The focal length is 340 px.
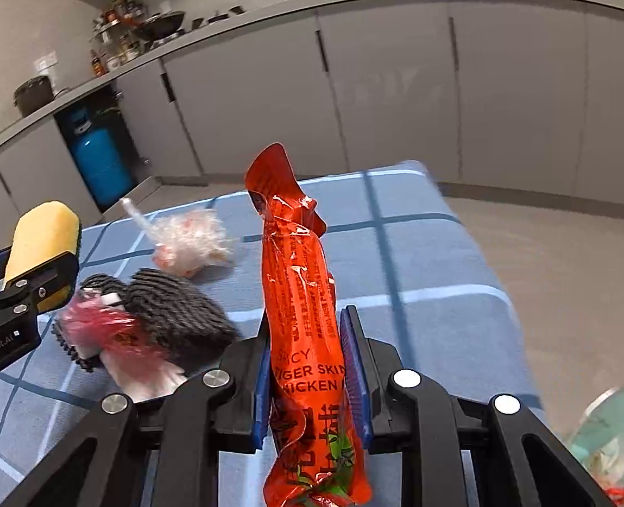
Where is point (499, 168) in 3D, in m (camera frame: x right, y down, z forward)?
(0.623, -0.275, 0.963)

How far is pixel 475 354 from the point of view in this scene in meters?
0.206

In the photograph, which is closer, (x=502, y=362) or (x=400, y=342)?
(x=502, y=362)

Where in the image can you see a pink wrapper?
(99,327)

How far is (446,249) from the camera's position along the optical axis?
0.955ft

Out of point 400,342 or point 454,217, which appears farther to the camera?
point 454,217

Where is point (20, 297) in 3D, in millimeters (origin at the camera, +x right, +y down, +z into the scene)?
(-140, 24, 115)

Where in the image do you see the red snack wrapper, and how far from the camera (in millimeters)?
(303, 289), 111 millimeters

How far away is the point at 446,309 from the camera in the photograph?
9.49 inches

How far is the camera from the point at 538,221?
37.24 inches

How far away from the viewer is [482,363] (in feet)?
0.652

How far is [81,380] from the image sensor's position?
0.252 m

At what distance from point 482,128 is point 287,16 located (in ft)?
2.411

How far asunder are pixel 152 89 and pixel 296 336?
1704mm

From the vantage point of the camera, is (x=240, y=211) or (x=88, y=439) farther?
(x=240, y=211)

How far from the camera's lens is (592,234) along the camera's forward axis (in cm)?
82.9

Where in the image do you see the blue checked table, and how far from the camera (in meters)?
[420, 224], 0.325 meters

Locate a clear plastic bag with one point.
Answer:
[191, 240]

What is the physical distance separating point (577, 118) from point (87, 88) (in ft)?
6.944

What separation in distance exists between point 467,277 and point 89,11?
2660 millimetres

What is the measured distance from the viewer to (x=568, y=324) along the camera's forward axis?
65.9 centimetres
